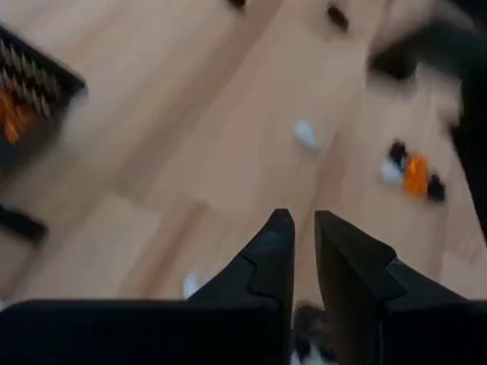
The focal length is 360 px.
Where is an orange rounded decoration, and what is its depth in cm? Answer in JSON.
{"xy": [416, 169], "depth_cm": 35.3}
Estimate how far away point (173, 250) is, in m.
0.241
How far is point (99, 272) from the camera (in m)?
0.218
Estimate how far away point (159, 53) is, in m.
0.305
